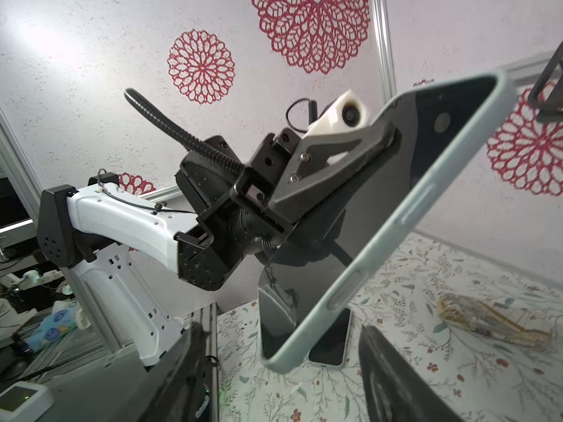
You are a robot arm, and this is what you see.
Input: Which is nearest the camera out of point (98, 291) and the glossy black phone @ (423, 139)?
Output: The glossy black phone @ (423, 139).
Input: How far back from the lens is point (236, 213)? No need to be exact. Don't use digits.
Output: Two hundred forty-two millimetres.
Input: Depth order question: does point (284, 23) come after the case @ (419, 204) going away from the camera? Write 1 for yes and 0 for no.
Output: 1
